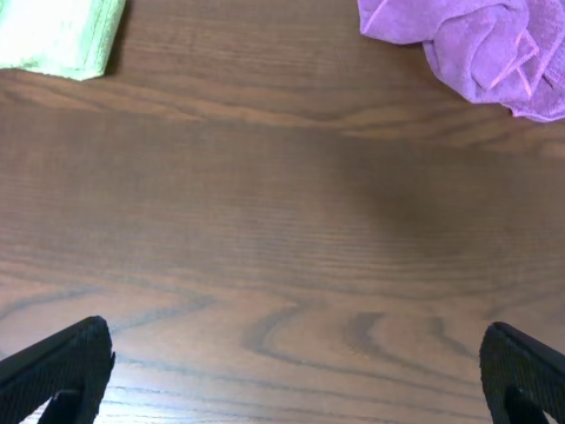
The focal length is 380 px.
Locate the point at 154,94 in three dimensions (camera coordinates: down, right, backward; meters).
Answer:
(-0.123, -0.134, -0.403)

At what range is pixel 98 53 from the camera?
0.380 metres

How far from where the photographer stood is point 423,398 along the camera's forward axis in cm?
33.8

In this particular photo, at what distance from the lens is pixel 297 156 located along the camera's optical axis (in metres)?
0.393

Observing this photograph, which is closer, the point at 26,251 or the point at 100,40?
the point at 26,251

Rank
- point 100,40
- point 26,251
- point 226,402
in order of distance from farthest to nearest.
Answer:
point 100,40 > point 26,251 > point 226,402

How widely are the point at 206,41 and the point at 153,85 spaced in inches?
3.06

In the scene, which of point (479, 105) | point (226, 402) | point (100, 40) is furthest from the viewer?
point (479, 105)

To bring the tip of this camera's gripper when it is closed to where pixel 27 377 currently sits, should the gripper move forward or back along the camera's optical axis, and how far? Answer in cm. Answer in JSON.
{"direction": "back", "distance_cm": 2.6}

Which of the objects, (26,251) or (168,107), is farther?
(168,107)

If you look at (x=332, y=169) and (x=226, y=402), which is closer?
(x=226, y=402)

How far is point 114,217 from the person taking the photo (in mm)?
366

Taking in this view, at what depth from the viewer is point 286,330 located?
348mm

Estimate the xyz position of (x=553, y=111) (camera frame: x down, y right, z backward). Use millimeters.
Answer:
(-110, 297, -406)

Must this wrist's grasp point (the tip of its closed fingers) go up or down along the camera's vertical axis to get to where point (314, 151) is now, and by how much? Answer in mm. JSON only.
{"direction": "up", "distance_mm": 97}

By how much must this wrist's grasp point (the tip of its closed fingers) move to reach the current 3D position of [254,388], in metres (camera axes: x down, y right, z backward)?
(0.119, -0.026, -0.238)

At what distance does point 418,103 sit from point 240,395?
1.138ft

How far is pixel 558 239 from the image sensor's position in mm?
385

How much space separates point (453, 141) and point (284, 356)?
283mm

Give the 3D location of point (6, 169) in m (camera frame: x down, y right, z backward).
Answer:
(-0.042, -0.267, -0.373)

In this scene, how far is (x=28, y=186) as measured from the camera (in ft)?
1.213

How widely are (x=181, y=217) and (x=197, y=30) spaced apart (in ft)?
0.710

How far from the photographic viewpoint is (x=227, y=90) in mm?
409

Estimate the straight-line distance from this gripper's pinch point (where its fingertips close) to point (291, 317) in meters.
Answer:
0.263

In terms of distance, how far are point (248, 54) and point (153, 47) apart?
0.104 m

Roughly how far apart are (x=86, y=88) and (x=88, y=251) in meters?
0.173

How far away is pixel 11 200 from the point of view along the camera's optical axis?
365 millimetres
